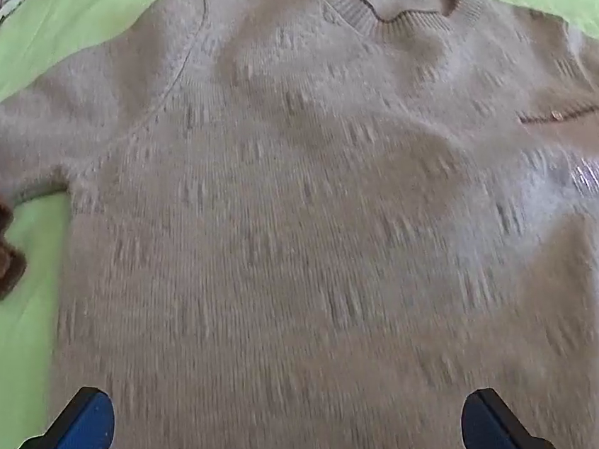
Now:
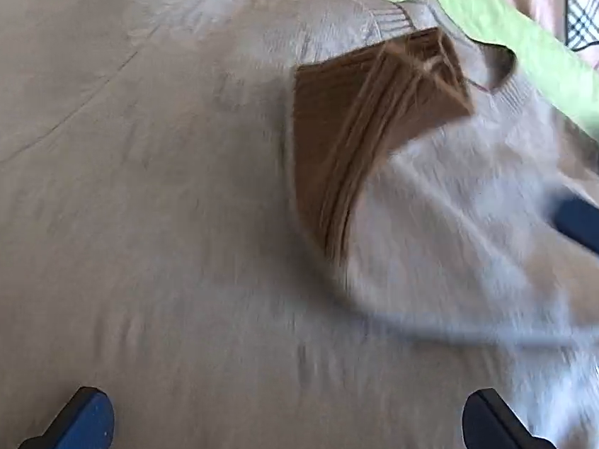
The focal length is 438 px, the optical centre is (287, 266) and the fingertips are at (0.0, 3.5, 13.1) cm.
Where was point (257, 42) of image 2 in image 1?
[252, 44]
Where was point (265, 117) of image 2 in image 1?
[270, 81]
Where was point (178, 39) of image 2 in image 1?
[203, 59]
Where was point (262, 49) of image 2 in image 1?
[256, 46]
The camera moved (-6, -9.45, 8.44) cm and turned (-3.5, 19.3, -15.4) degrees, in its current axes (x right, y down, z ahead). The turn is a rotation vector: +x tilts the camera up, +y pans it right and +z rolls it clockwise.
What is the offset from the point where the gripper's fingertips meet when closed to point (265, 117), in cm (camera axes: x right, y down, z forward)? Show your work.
In image 1: (270, 81)
Lens distortion: too large to triangulate
Depth by eye ≈ 17.5 cm
Right of the camera ≈ -0.9 cm
Down from the camera ≈ -6.2 cm
Offset = (right, down, depth) - fingertips = (-0.9, -6.2, 17.5) - (0.0, 3.5, 13.1) = (-0.9, -9.7, 4.4) cm
Would closing now pinch that exact spot? no
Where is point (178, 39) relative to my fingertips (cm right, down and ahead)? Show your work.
In image 1: (203, 59)
Lens distortion: too large to triangulate
Depth by eye ≈ 17.0 cm
Right of the camera ≈ -4.8 cm
Down from the camera ≈ -10.0 cm
Offset = (right, down, depth) - fingertips = (-4.8, -10.0, 17.0) - (0.0, 3.5, 13.1) = (-4.8, -13.5, 3.9) cm
Would closing now pinch that exact spot? no
